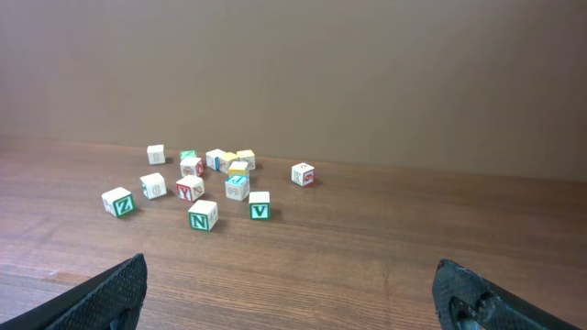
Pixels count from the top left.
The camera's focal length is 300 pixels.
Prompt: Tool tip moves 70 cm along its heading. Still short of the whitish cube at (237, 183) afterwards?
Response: No.

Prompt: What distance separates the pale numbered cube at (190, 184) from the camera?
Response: Around 48 cm.

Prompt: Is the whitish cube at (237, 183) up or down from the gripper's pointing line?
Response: The gripper should go down.

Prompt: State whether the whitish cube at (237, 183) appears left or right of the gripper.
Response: I'm going with left.

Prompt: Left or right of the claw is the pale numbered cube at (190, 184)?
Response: That's left.

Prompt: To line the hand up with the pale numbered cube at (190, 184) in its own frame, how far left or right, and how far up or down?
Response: It's 16 cm left and 16 cm down.

